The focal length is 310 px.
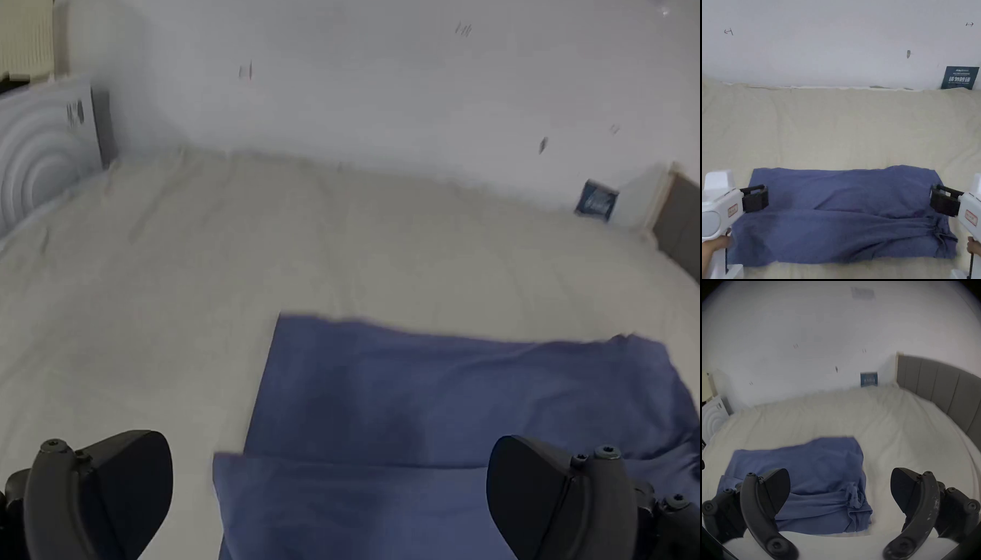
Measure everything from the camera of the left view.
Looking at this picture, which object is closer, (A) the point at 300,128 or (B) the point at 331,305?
(B) the point at 331,305

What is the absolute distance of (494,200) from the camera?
817 millimetres

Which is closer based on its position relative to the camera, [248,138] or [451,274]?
[451,274]

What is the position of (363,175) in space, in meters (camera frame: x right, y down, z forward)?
(0.040, -0.281, 0.797)

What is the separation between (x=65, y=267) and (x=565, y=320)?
31.84 inches

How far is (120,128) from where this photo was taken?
91.8 cm

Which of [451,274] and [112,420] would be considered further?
[451,274]

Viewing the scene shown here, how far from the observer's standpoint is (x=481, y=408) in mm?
283

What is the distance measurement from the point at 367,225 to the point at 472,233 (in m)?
0.22

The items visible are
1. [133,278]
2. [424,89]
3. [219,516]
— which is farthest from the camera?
[424,89]

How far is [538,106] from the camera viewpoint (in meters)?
0.76

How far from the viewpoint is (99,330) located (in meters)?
0.29

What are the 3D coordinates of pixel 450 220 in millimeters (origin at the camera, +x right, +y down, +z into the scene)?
(208, -123, 618)

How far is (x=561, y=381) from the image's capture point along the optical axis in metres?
0.32

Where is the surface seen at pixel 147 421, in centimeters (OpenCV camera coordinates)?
(-18.6, 13.2, 22.6)

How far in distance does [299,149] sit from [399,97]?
361mm

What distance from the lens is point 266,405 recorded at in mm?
262

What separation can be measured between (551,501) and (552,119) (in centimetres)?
110.3

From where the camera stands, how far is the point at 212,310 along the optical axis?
1.134 feet

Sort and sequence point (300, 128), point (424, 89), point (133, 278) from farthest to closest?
point (300, 128)
point (424, 89)
point (133, 278)

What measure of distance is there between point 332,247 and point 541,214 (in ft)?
2.27

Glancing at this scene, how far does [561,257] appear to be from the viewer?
1.870 ft

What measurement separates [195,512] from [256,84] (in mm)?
1050
